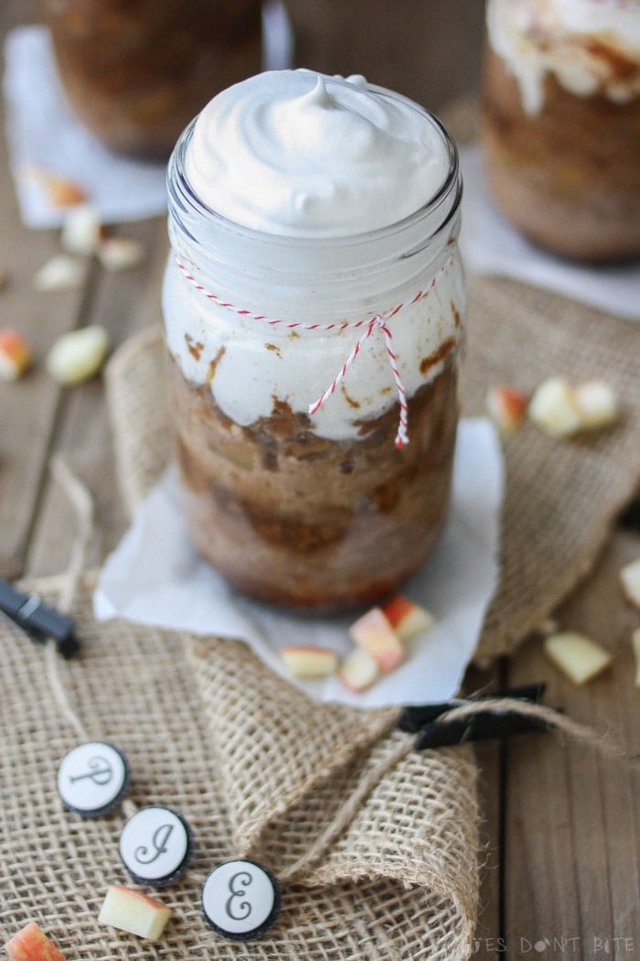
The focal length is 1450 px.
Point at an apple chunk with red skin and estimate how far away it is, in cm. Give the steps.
Position in the image: (133, 912)
Opposite edges: (103, 901), (165, 923)
Span in the image = sqrt((165 - 103)**2 + (923 - 901)**2) = 66 px
Real span ~ 1.8 cm
Distance from the camera = focal length * real span / span in the image = 1450 * 1.8 / 66 = 39.5 cm
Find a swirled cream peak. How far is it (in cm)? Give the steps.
Position in the image: (313, 155)
Opposite edges: (188, 149), (447, 162)
Span in the image = sqrt((447 - 188)**2 + (162 - 149)**2) = 259 px
Real span ~ 6.7 cm
Distance from the camera = focal length * real span / span in the image = 1450 * 6.7 / 259 = 37.5 cm
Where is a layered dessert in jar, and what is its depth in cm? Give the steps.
Position in the image: (313, 335)
Opposite edges: (313, 74), (316, 609)
Span in the image = sqrt((316 - 313)**2 + (609 - 74)**2) = 535 px
Real span ~ 14.5 cm
Distance from the camera = focal length * real span / span in the image = 1450 * 14.5 / 535 = 39.3 cm
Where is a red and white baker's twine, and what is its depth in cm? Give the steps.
Position in the image: (341, 326)
Opposite edges: (177, 266), (394, 357)
Span in the image = sqrt((394 - 177)**2 + (357 - 266)**2) = 235 px
Real span ~ 6.3 cm
Distance from the camera = focal length * real span / span in the image = 1450 * 6.3 / 235 = 38.9 cm
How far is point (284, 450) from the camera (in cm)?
40.5
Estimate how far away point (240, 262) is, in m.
0.38
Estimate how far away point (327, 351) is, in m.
0.39
